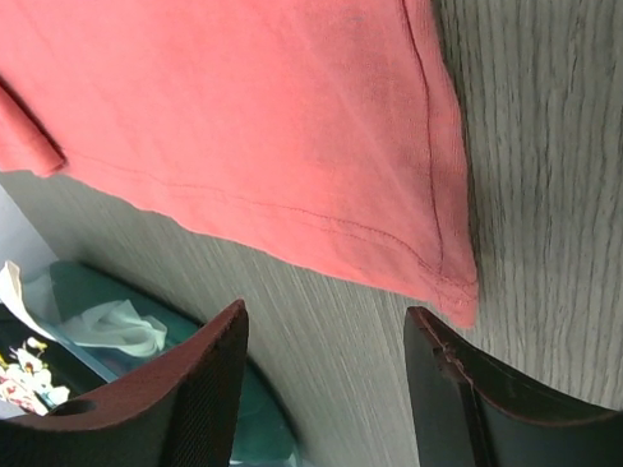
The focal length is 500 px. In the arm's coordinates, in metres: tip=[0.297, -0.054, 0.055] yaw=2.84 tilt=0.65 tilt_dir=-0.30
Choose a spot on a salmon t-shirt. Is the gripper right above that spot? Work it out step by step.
Salmon t-shirt: at (254, 92)
Going straight down, the gripper lands at: (400, 232)
Error right in the picture ≈ -0.062 m
Error up in the picture ≈ 0.030 m
Picture right, in the arm's axes = (cos(yaw), sin(yaw)) = (cos(2.84), sin(2.84)) = (-0.955, 0.297)
Picture up, in the arm's axes = (-sin(yaw), cos(yaw)) = (-0.297, -0.955)
Move = error right · picture right + error up · picture up = -0.062 · (-0.955, 0.297) + 0.030 · (-0.297, -0.955) = (0.050, -0.047) m
Target = tip + move = (0.297, -0.054) + (0.050, -0.047) = (0.347, -0.101) m
Length of the move = √(0.050² + (-0.047)²) = 0.069 m
Lined up (within 0.02 m)? 0.069 ≥ 0.02, so no
